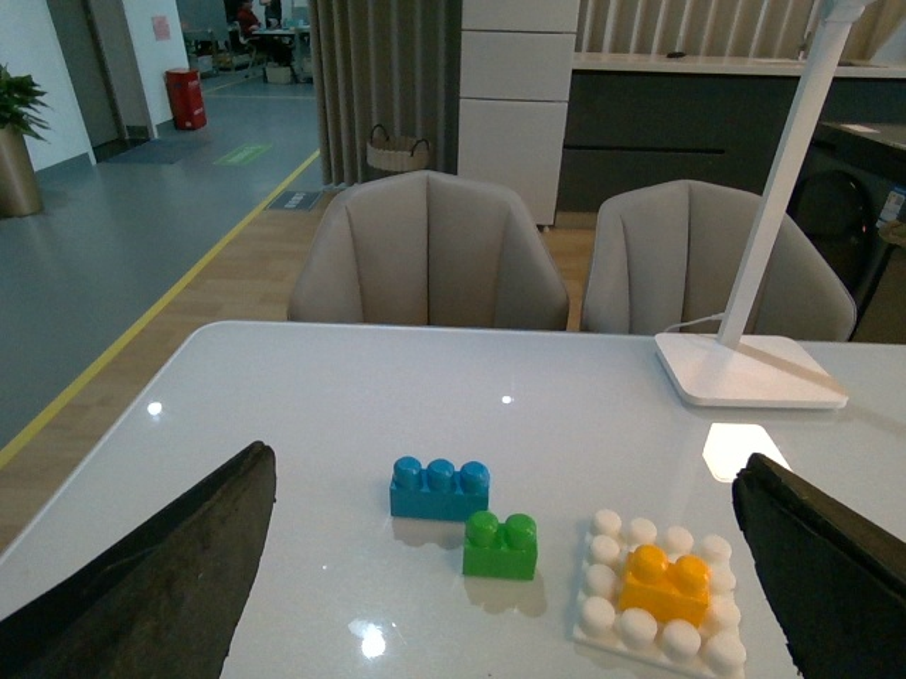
How much should the claw move across and up or down to aim at the yellow block at x=667, y=582 in inches?

6.4 inches right and 12.4 inches down

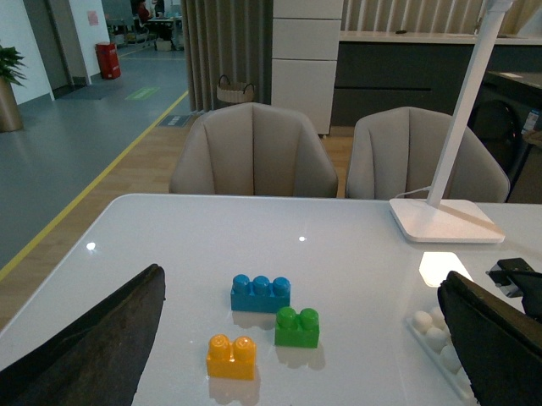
How much should the claw move across and up or down to aim at the yellow block at x=230, y=356 in inches?

2.3 inches left and 12.1 inches down

